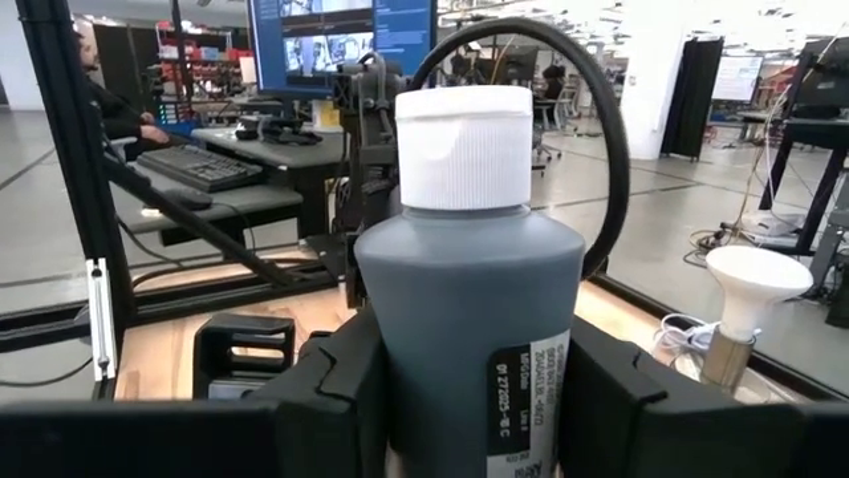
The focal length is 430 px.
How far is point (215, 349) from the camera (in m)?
0.169
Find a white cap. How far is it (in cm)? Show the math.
Pixel: (464, 124)
Opposite edges: (399, 150), (531, 145)
Size in the image = sqrt((531 - 399)^2 + (150 - 145)^2) = 132 px
True size: about 2.5 cm
Distance from the camera = focal length * true size / size in the image = 430 * 2.5 / 132 = 8.1 cm
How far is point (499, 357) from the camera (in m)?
0.075
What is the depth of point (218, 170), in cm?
106.0
